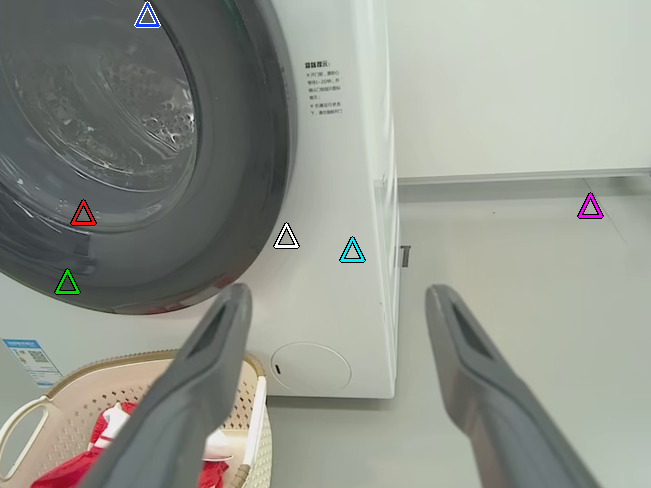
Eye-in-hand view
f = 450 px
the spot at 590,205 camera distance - 98.0 centimetres
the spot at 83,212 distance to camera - 50.7 centimetres
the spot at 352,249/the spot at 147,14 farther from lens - The spot at 352,249
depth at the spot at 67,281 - 49.4 centimetres
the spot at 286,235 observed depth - 45.6 centimetres
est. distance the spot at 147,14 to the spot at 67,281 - 29.8 centimetres
